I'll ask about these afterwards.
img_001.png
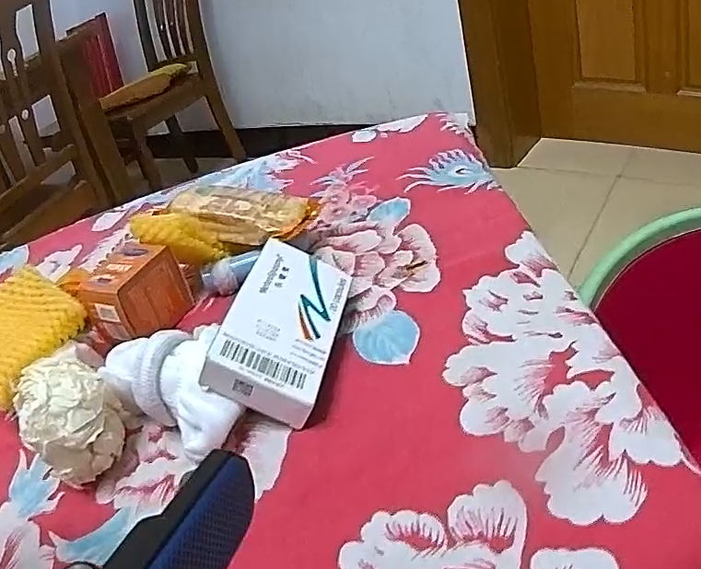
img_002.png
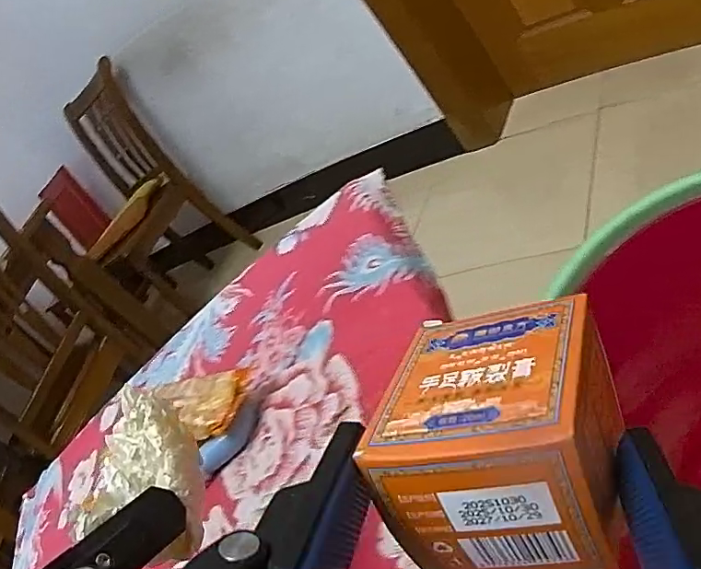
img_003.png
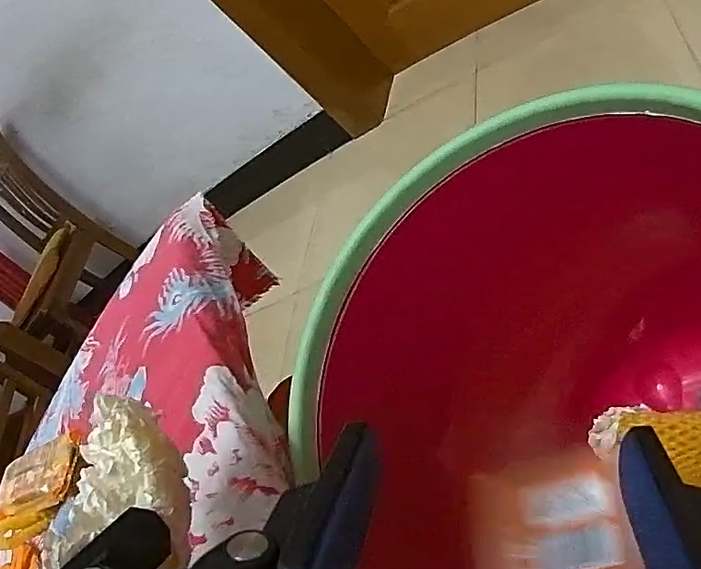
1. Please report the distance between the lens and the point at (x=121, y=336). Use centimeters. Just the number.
42.7
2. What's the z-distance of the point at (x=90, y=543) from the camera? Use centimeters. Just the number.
14.2
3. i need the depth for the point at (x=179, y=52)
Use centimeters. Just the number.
142.3
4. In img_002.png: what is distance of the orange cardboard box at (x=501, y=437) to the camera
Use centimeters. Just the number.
9.3
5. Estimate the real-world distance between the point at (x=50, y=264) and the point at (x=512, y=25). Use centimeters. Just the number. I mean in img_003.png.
161.9
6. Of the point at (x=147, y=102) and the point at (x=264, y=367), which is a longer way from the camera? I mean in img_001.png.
point at (x=147, y=102)
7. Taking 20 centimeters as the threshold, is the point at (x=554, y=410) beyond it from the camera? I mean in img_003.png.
yes
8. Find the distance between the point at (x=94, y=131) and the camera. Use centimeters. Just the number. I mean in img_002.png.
201.0
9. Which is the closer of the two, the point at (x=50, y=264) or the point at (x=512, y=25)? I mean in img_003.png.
point at (x=512, y=25)
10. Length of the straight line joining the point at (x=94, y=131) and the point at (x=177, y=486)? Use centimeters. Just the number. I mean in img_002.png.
217.1
